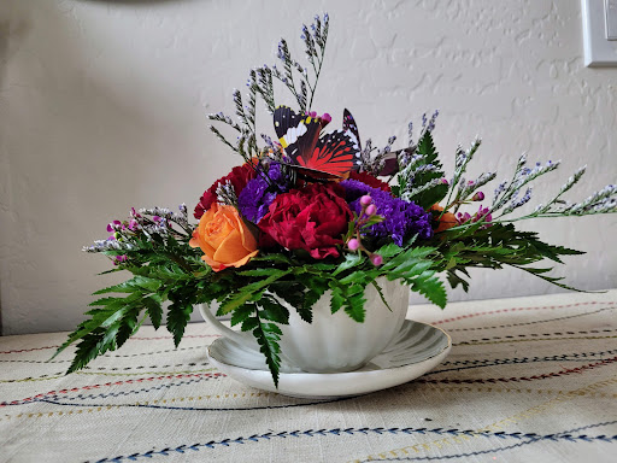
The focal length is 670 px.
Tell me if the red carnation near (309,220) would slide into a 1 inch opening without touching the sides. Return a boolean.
False

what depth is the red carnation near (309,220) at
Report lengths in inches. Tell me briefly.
Approximately 15.9 inches.

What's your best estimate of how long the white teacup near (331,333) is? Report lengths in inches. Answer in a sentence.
My estimate is 4.7 inches.

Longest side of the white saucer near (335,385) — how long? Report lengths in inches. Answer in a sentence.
I'd guess 6.0 inches.

